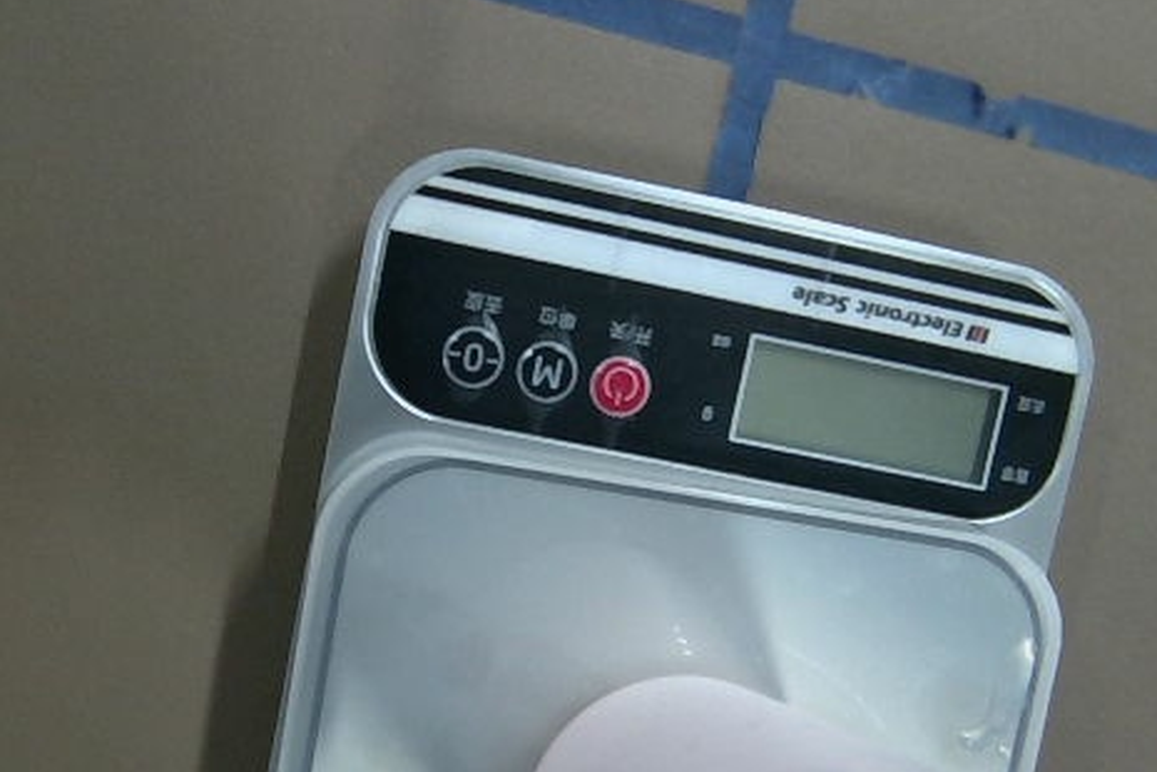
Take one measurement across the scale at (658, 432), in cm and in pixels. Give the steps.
Actual size ≈ 14.6 cm
Edge pixels: (303, 593), (1040, 728)
Size in the image = sqrt((1040 - 303)^2 + (728 - 593)^2) = 749 px
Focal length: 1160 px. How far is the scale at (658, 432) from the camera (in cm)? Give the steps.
Distance = focal length * actual size / size in the image = 1160 * 14.6 / 749 = 22.6 cm
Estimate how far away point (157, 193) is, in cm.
23.1
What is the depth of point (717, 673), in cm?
22.3
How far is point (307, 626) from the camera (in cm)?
21.5
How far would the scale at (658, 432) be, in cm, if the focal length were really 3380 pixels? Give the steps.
Distance = focal length * actual size / size in the image = 3380 * 14.6 / 749 = 65.9 cm
